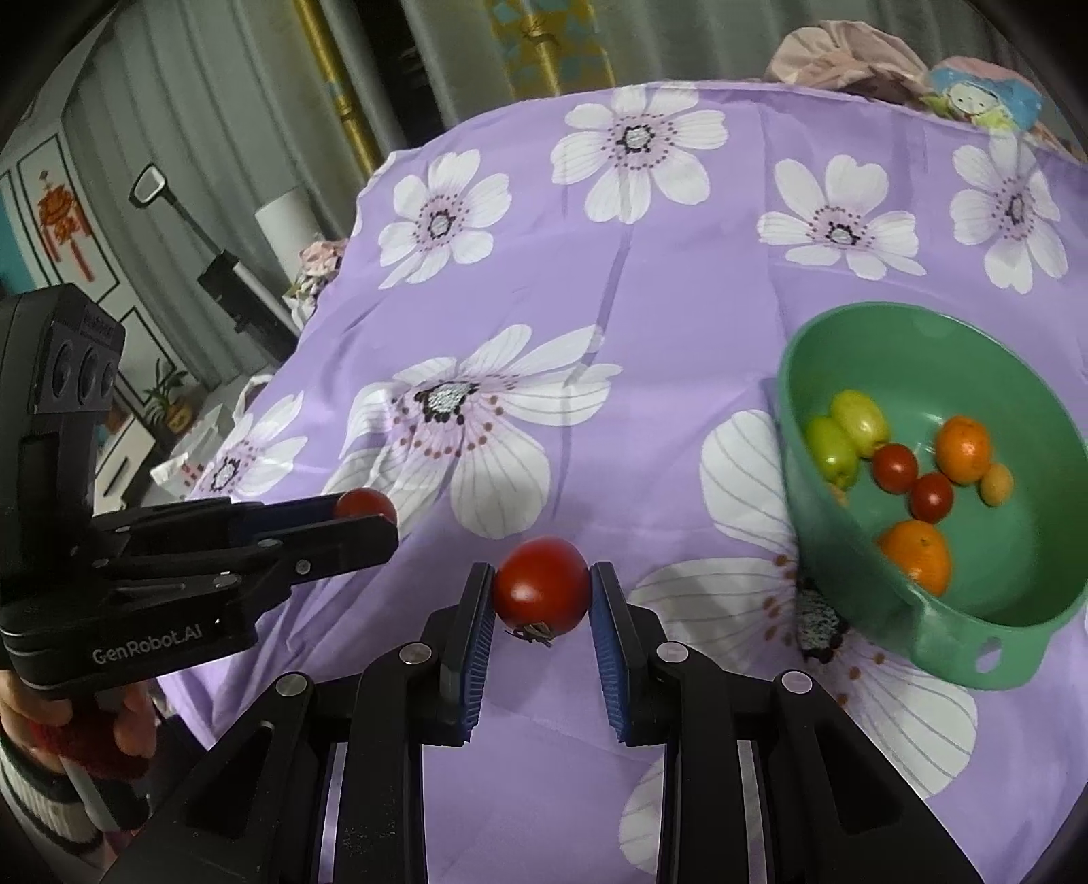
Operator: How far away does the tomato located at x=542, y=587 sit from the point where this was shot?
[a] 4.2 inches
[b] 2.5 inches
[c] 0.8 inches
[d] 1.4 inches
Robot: a
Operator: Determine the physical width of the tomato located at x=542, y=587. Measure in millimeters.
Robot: 28 millimeters
